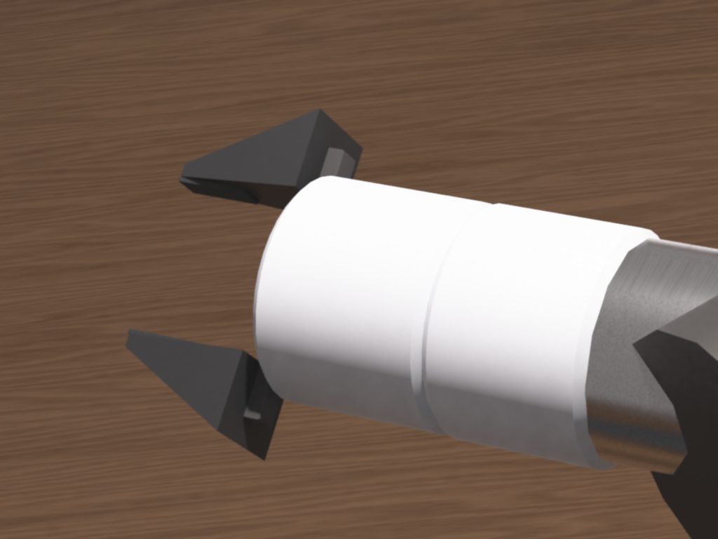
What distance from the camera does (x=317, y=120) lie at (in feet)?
2.951

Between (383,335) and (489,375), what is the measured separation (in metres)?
0.037

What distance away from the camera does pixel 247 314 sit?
2.444 m

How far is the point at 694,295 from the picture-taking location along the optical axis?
810 mm

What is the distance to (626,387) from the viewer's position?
81.2 cm

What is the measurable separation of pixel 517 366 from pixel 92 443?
1551mm

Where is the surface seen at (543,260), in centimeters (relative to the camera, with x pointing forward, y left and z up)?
(83.1, -5.5, 0.3)

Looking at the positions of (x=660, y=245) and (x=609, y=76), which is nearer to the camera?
(x=660, y=245)

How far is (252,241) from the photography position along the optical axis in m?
2.513

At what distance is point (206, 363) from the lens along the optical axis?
34.98 inches

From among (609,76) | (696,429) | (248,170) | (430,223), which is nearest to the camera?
(696,429)

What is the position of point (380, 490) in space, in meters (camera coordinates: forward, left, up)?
(2.275, -0.017, -0.180)

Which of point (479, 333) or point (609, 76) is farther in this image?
point (609, 76)

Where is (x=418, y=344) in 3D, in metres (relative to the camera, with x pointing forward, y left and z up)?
(0.843, -0.018, -0.023)

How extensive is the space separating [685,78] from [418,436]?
20.10 inches

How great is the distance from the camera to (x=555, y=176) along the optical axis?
8.321 ft

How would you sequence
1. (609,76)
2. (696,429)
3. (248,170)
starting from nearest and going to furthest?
(696,429), (248,170), (609,76)

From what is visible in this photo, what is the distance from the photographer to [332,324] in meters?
0.855

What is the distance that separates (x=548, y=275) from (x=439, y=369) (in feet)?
0.146

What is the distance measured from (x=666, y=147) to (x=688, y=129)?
0.106 feet

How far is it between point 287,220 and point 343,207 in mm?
18

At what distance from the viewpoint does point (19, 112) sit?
268.4 centimetres
